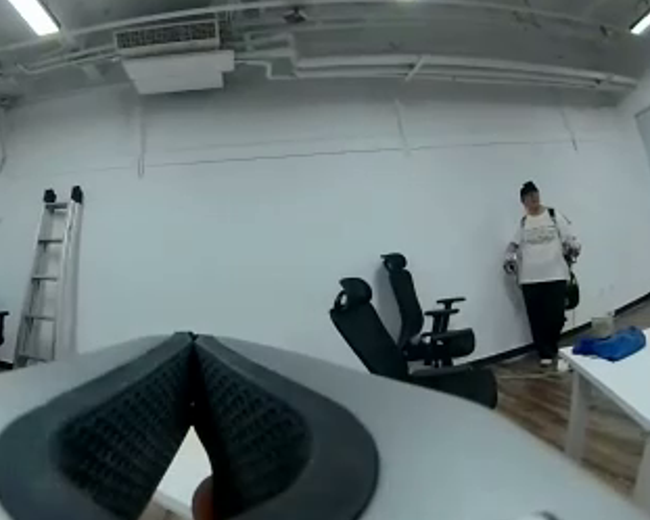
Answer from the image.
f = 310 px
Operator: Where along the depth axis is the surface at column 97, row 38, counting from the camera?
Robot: 505 cm
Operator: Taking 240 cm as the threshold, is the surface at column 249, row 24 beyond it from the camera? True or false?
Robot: True
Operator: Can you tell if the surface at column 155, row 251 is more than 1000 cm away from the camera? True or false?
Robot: False
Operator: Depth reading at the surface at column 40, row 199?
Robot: 628 cm
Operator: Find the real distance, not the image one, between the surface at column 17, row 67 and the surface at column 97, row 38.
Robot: 251 cm
